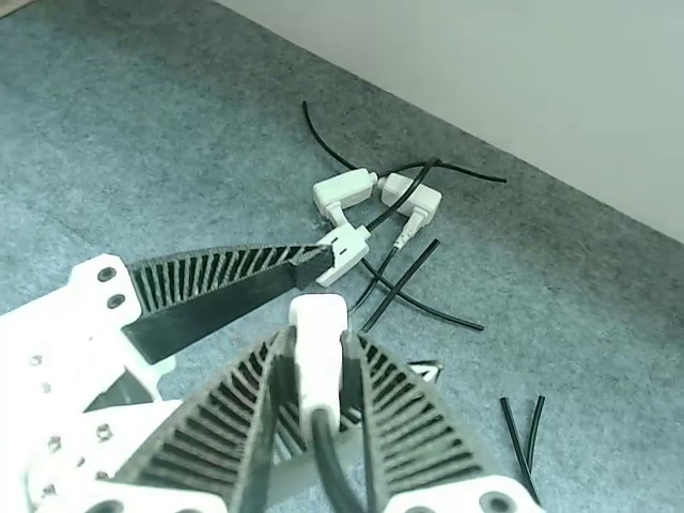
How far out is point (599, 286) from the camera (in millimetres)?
430

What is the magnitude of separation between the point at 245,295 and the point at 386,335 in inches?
8.49

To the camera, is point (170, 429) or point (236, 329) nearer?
point (170, 429)

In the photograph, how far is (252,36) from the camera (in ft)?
1.718

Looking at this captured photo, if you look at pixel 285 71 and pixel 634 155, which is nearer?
pixel 634 155

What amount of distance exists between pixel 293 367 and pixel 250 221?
0.322 metres

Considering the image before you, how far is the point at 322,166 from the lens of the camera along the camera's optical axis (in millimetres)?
457

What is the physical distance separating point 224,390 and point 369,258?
1.052 feet

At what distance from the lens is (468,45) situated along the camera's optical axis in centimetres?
42.1

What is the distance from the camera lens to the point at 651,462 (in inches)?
14.34

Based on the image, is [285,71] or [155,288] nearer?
[155,288]

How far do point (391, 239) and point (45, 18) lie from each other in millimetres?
435

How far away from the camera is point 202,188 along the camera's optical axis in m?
0.430

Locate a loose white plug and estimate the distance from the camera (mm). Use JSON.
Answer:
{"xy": [344, 250], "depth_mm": 388}

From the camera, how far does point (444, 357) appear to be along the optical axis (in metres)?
0.383

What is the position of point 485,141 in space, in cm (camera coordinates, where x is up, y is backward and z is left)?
(11.8, -49.3, -13.3)

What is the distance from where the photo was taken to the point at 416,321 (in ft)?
1.296

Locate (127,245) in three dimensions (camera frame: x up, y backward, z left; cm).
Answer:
(1.0, -39.6, 18.6)
